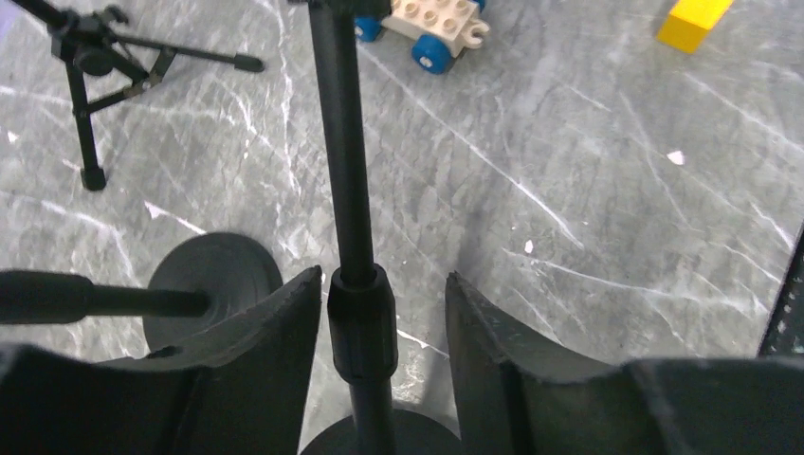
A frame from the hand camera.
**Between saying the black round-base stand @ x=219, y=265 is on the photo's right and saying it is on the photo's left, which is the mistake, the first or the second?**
the first

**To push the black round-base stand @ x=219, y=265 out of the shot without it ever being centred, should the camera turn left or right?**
right

